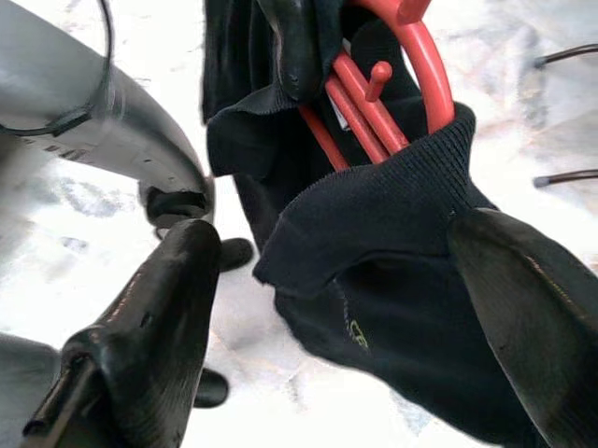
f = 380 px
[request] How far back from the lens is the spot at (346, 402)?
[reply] 73.7 centimeters.
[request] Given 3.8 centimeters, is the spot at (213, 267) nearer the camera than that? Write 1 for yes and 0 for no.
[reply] 0
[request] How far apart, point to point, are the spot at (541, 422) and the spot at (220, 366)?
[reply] 75.8 centimeters.
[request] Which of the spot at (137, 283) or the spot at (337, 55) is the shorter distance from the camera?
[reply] The spot at (137, 283).
